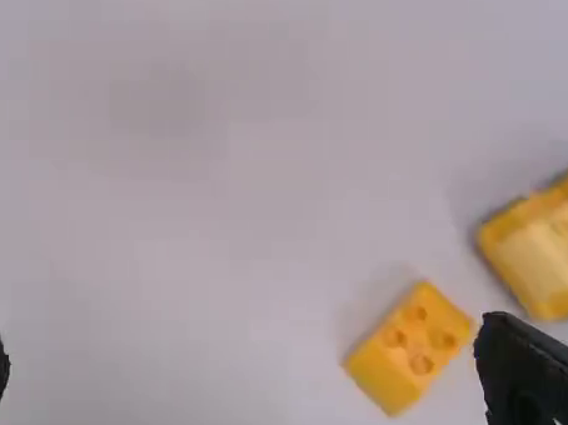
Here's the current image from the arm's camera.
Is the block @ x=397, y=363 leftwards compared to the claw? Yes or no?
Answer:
no
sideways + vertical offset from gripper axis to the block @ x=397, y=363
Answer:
7.1 cm to the right, 10.6 cm down
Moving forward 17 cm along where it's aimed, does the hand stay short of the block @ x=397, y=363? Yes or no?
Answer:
no
